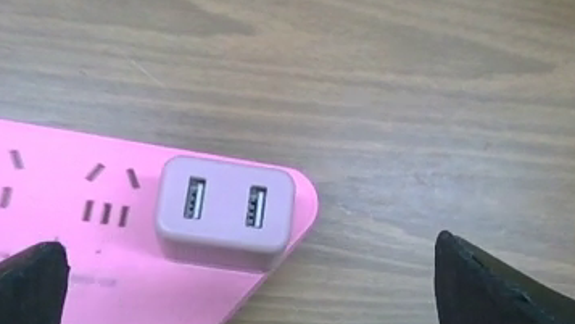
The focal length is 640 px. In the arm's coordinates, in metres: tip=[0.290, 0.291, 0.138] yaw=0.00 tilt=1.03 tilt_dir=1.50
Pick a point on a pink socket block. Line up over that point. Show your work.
Pink socket block: pixel (0, 187)
Going straight down, the gripper lands at: (239, 257)
Offset right in the image: about -0.080 m
Offset up in the image: about 0.025 m
Image right, in the arm's axes = (cos(yaw), sin(yaw)) = (cos(0.00), sin(0.00)) = (1.000, 0.000)
Image up, in the arm's axes = (-sin(yaw), cos(yaw)) = (0.000, 1.000)
Move = offset right * image right + offset up * image up = -0.080 * (1.000, 0.000) + 0.025 * (0.000, 1.000) = (-0.080, 0.025) m
Target = tip + move = (0.290, 0.291) + (-0.080, 0.025) = (0.210, 0.316) m
Length of the move = sqrt((-0.080)^2 + 0.025^2) = 0.084 m
Lined up before the move (within 0.02 m)? 0.084 >= 0.02, so no
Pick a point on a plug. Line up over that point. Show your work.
Plug: pixel (223, 211)
Going straight down, the gripper lands at: (239, 257)
Offset right in the image: about -0.004 m
Offset up in the image: about 0.013 m
Image right, in the arm's axes = (cos(yaw), sin(yaw)) = (cos(0.00), sin(0.00)) = (1.000, 0.000)
Image up, in the arm's axes = (-sin(yaw), cos(yaw)) = (0.000, 1.000)
Move = offset right * image right + offset up * image up = -0.004 * (1.000, 0.000) + 0.013 * (0.000, 1.000) = (-0.004, 0.013) m
Target = tip + move = (0.290, 0.291) + (-0.004, 0.013) = (0.286, 0.304) m
Length of the move = sqrt((-0.004)^2 + 0.013^2) = 0.014 m
Lined up before the move (within 0.02 m)? 0.014 < 0.02, so yes
